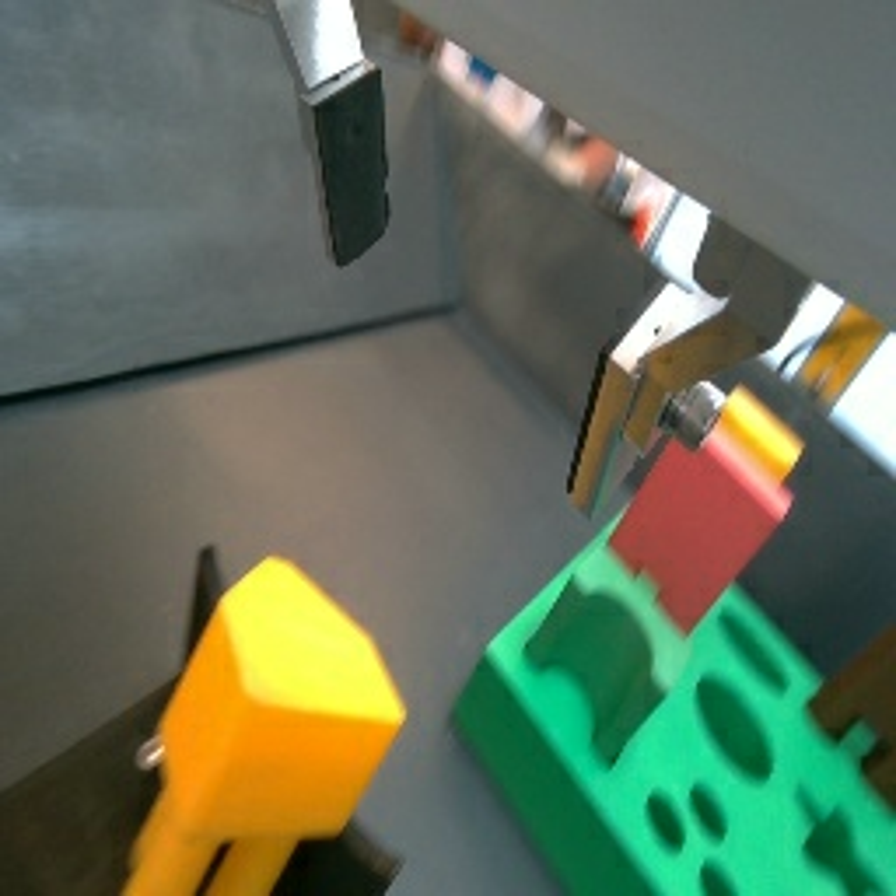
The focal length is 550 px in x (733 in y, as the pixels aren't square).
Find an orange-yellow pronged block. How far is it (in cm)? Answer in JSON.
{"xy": [285, 712], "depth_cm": 15.2}
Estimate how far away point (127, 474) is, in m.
0.32
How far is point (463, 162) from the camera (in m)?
0.61
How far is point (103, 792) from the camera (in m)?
0.22
